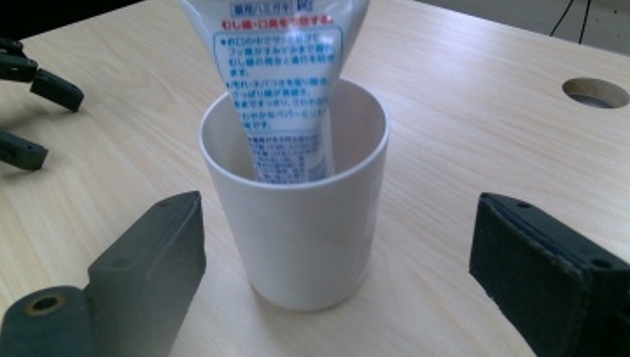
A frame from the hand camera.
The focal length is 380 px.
[request] In the actual world, the white cup located at column 301, row 217 is how far from the tube located at column 279, row 77?
[A] 95 mm [B] 49 mm
[reply] B
[request] For the white cup located at column 301, row 217 and the spot at pixel column 364, row 146, which is farther from the camera?
[A] the white cup located at column 301, row 217 [B] the spot at pixel column 364, row 146
[reply] B
[request] Along the viewing direction, how far away is the tube located at column 279, row 77?
[A] 125 mm [B] 38 mm [C] 56 mm [D] 84 mm
[reply] A
